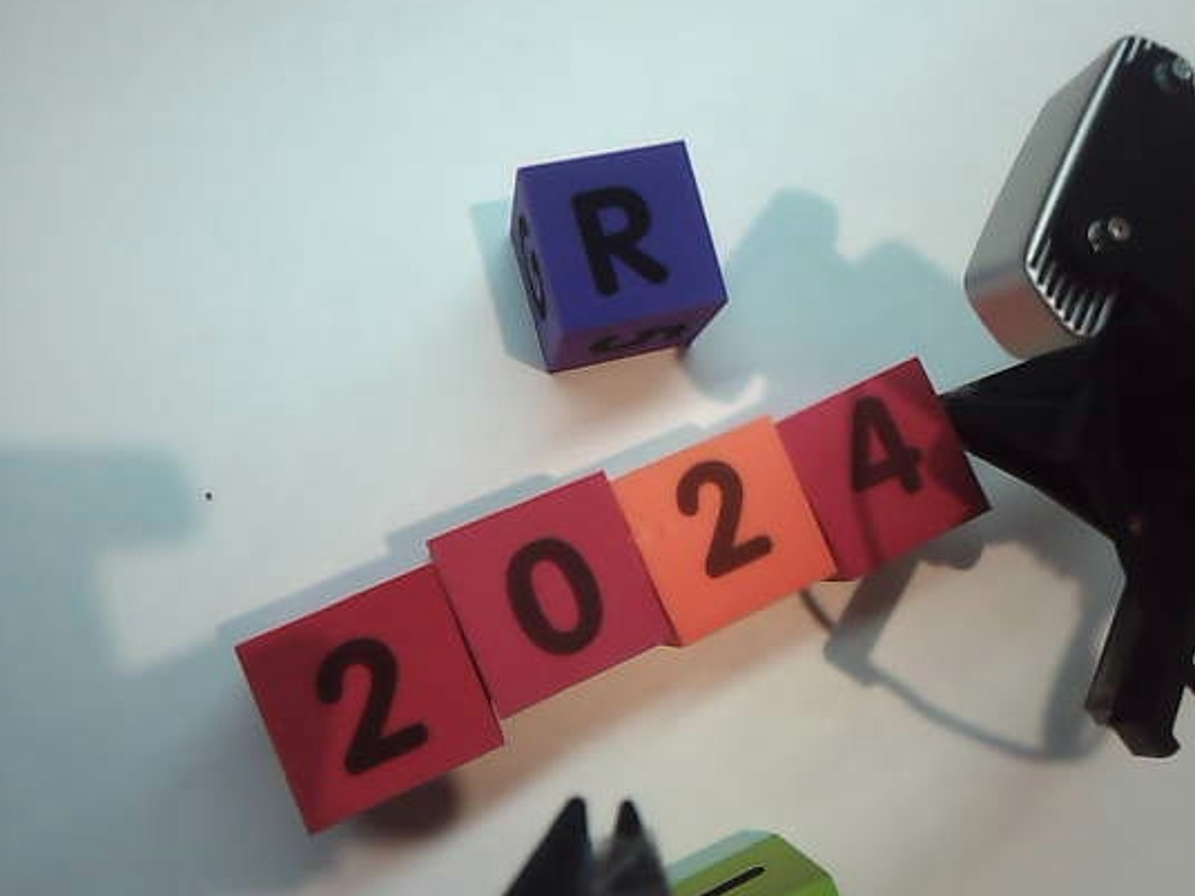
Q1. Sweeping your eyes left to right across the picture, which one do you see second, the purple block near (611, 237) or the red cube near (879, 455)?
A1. the red cube

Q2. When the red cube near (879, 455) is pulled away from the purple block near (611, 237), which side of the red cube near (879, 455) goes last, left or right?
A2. left

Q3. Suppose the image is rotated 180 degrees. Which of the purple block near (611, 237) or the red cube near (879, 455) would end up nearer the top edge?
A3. the red cube

